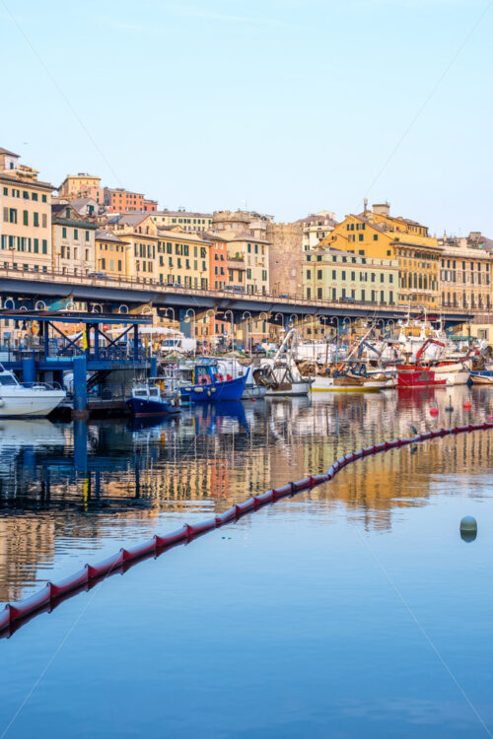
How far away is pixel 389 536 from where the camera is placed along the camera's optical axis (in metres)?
33.6

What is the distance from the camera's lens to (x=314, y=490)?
1725 inches

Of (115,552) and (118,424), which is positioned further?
(118,424)

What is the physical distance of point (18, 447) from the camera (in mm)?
58031

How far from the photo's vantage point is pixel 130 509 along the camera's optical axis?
38156mm

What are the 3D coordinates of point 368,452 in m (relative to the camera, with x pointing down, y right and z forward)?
(4.27, 6.25, 57.00)

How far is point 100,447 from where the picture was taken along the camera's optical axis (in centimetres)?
5903

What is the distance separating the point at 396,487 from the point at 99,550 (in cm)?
1677

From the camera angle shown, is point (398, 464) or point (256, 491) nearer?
point (256, 491)

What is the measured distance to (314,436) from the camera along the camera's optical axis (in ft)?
221

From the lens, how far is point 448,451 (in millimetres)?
58844

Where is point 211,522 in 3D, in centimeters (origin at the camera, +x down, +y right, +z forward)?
(485, -111, 3512)

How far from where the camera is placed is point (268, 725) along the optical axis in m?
18.2

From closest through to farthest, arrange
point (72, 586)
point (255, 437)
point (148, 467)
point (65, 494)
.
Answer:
point (72, 586) → point (65, 494) → point (148, 467) → point (255, 437)

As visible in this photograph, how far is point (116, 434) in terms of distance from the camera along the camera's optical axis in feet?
221

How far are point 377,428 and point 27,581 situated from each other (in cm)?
4820

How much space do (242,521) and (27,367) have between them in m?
46.3

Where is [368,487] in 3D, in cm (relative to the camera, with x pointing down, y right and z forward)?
(469, 485, 4425)

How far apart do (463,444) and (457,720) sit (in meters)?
45.2

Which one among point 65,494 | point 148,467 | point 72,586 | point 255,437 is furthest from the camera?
point 255,437

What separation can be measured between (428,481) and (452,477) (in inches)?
74.0

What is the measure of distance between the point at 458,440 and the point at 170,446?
17.4 m
